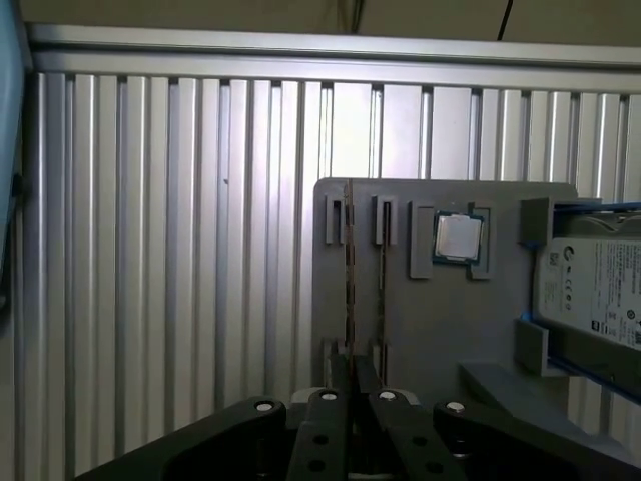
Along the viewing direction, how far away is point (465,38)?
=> 323mm.
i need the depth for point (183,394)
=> 313mm.
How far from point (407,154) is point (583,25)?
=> 176mm.
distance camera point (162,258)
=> 308mm.
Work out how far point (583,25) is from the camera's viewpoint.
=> 312mm.
